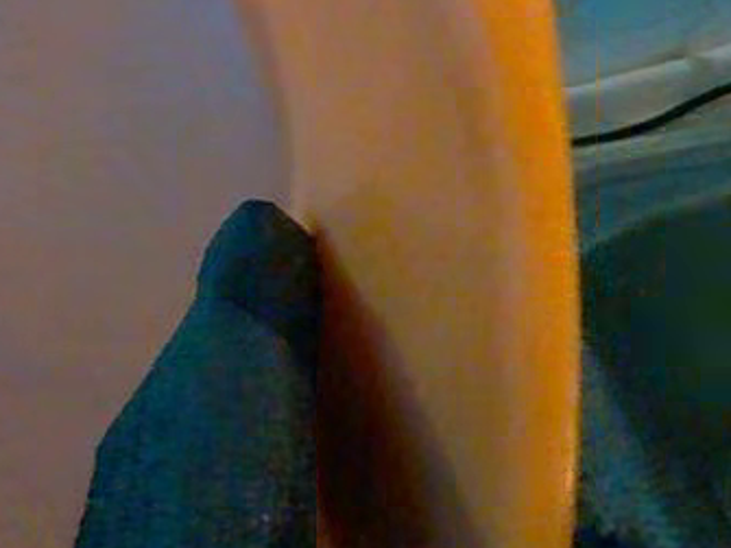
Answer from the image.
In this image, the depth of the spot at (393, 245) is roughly 8 cm.
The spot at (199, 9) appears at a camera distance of 10 cm.
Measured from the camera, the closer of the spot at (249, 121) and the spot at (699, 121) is the spot at (249, 121).
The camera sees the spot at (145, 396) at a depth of 7 cm.
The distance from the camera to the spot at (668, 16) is 49 cm.
